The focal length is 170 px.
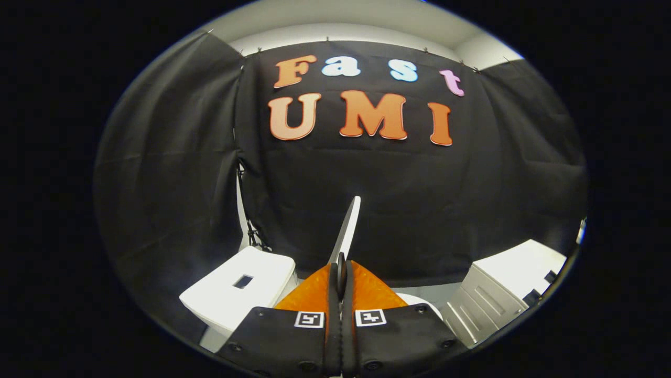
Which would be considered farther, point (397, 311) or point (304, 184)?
point (304, 184)

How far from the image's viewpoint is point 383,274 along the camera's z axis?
1114 mm

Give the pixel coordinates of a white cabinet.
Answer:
(498, 294)

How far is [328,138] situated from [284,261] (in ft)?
2.457

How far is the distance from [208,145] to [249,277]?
879 mm

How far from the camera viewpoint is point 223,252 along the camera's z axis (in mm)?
838

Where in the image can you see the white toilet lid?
[346, 231]

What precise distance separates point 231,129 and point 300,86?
557 mm

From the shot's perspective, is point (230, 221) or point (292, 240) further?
point (292, 240)

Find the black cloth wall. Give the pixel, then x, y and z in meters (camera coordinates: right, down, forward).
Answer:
[398,200], at (0.337, 0.029, 0.962)

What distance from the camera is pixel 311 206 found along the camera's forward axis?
3.441 ft

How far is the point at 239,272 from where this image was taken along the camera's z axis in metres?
0.347

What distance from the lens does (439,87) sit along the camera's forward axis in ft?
2.582

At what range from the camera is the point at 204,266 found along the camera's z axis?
2.143 ft

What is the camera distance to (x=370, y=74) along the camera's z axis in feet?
2.650

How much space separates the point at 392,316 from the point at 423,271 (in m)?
1.322

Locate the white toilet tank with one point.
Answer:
(238, 294)

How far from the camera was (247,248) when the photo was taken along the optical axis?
48.9cm

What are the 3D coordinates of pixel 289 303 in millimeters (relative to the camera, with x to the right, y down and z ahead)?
(-30, 71, 78)

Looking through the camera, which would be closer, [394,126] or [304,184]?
[394,126]

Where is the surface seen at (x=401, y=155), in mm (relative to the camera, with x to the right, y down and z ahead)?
(340, -263, 902)
